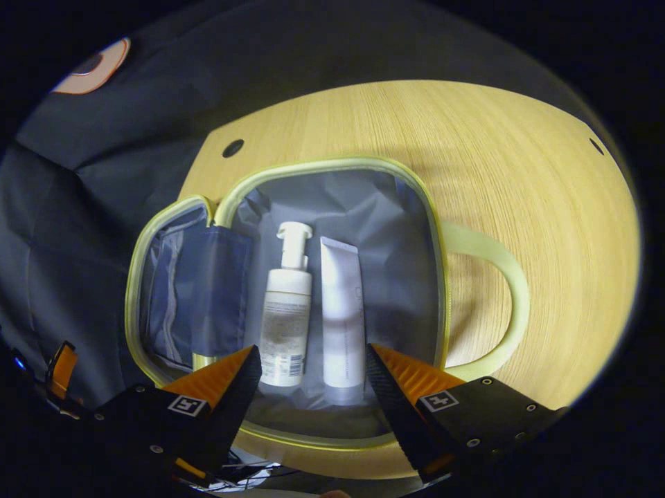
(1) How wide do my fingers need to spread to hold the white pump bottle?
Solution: About 4.5 cm
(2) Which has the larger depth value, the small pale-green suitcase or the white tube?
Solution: The white tube
